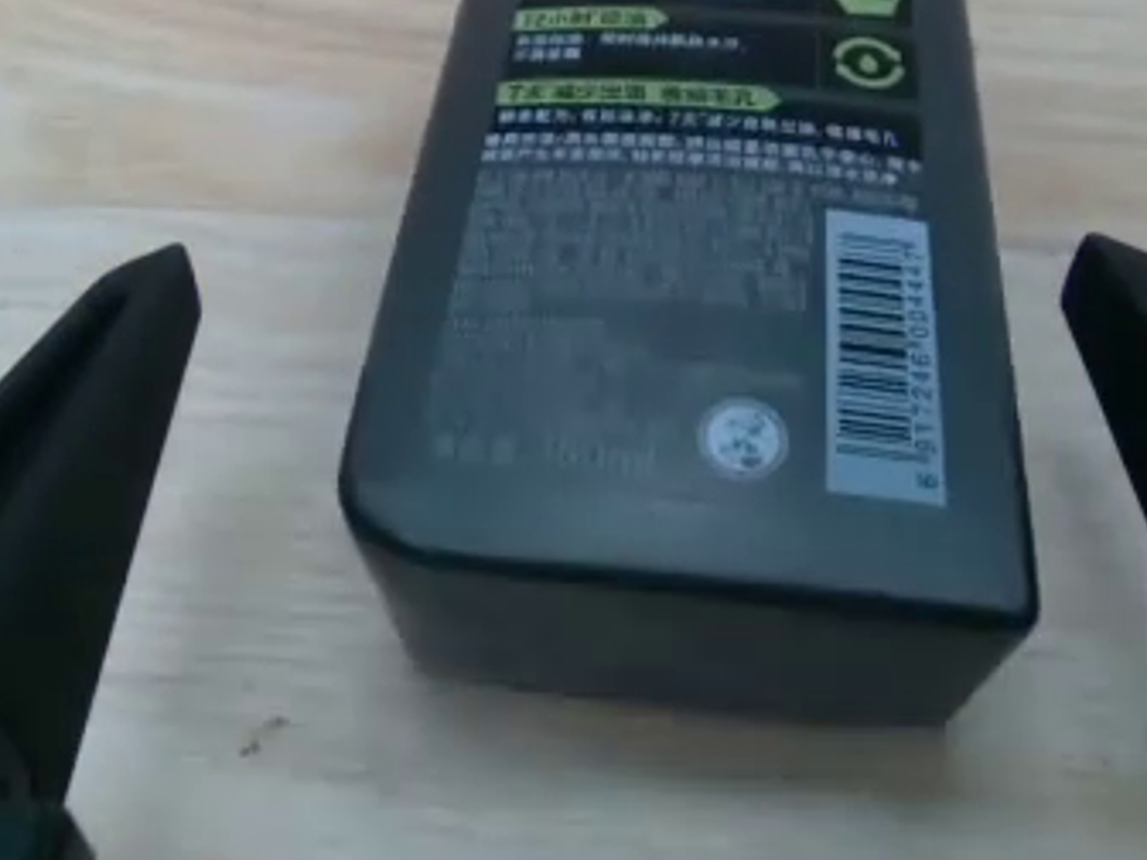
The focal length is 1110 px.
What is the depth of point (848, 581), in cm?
9.0
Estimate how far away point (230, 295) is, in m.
0.168
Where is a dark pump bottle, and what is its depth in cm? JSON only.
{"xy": [687, 476], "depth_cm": 9.5}
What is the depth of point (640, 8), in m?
0.131
